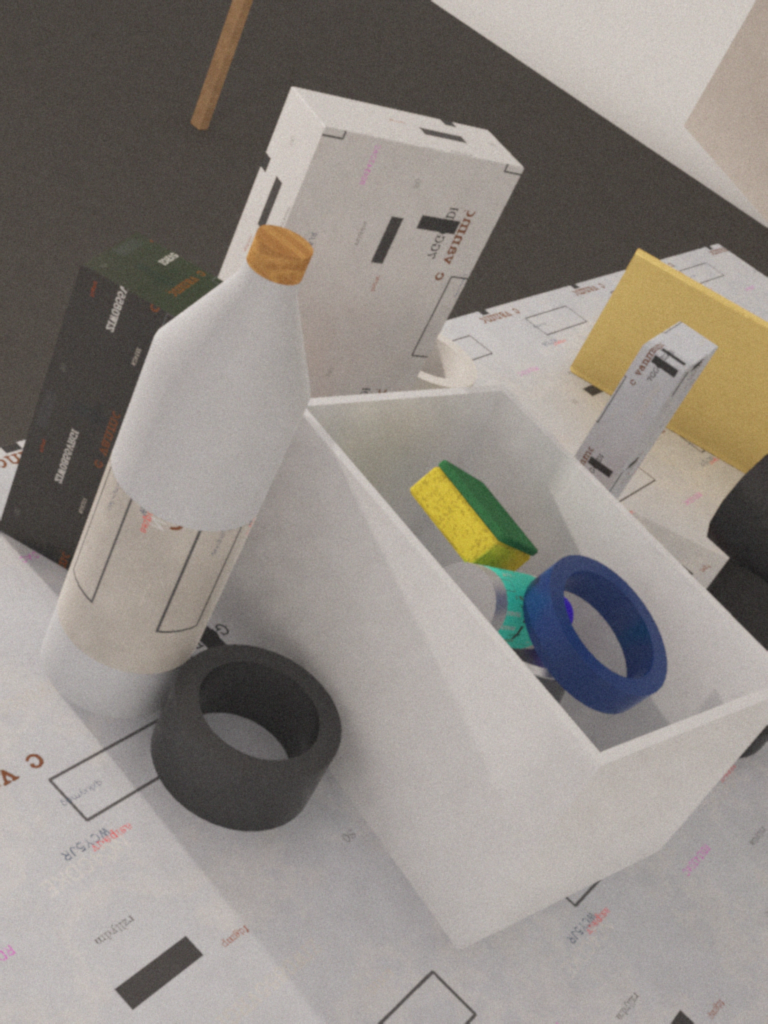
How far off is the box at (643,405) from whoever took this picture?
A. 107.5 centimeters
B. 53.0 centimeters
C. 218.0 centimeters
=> A
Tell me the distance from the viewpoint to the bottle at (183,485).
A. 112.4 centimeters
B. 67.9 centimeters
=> B
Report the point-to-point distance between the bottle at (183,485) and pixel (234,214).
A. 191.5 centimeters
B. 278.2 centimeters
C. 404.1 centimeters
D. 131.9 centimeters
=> B
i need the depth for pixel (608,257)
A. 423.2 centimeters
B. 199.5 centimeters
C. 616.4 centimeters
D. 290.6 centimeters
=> A
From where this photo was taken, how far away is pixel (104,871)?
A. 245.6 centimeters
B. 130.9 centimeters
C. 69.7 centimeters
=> C
